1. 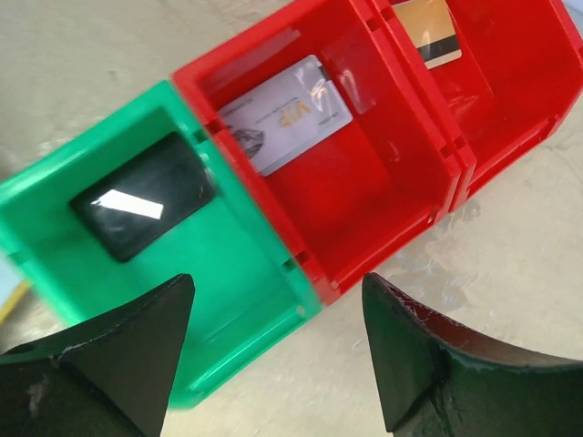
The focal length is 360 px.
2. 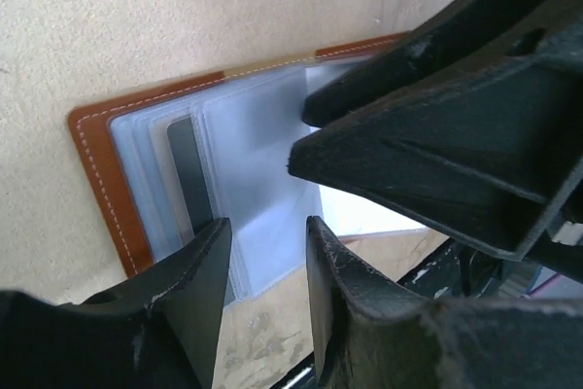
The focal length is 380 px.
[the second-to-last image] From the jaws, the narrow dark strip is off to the right as seen in the photo.
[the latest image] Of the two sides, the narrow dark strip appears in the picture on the left.
